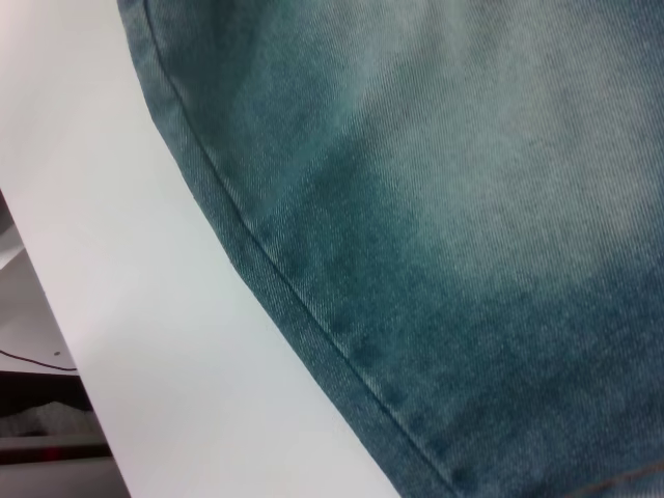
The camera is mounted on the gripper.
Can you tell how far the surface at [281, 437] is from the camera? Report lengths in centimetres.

About 26.2 centimetres.

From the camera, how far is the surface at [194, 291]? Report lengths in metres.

Depth: 0.301 metres.

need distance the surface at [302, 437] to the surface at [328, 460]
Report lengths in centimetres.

Looks like 1.5 centimetres.

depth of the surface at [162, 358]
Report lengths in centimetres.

Estimated at 30.1 centimetres.

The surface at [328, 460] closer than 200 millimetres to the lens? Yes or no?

No

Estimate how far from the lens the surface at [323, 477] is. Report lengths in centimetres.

The camera is 25.0 centimetres from the surface at [323, 477].

